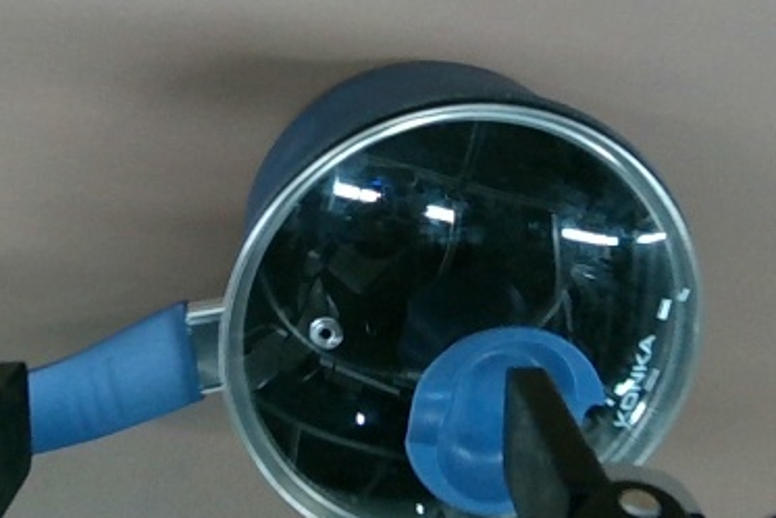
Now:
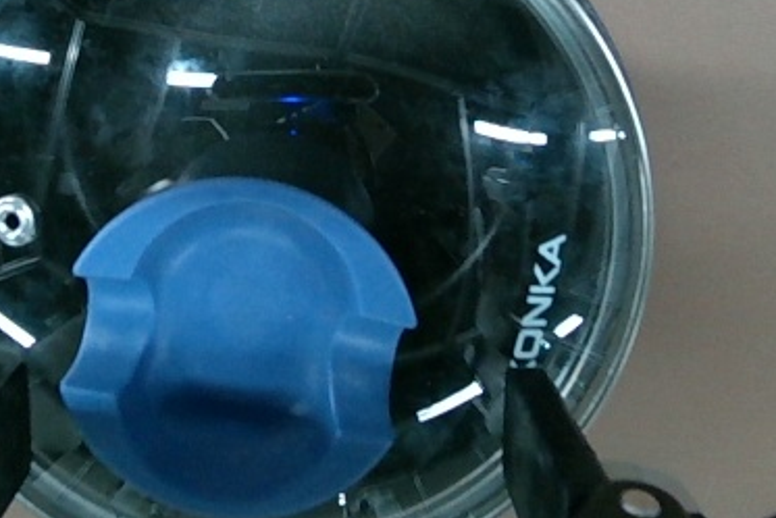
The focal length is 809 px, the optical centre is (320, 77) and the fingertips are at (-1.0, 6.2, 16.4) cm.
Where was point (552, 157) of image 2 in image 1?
[623, 256]
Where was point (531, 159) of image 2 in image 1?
[609, 258]
